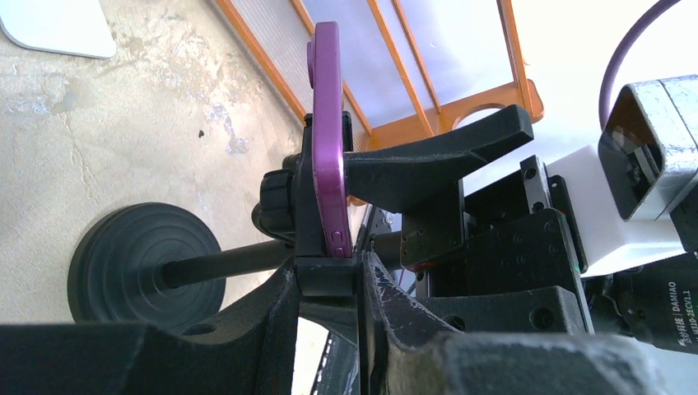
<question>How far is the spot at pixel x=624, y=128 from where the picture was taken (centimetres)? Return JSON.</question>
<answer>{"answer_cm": 13.5}</answer>
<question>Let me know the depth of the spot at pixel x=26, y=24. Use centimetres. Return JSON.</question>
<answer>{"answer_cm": 21.9}</answer>
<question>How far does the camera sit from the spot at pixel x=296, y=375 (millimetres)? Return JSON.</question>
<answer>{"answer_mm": 376}</answer>
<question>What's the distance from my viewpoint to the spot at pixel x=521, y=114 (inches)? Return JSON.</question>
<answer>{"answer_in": 6.9}</answer>
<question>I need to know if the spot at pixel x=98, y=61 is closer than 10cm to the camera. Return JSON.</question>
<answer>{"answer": false}</answer>
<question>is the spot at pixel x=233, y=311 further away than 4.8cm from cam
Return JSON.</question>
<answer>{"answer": true}</answer>
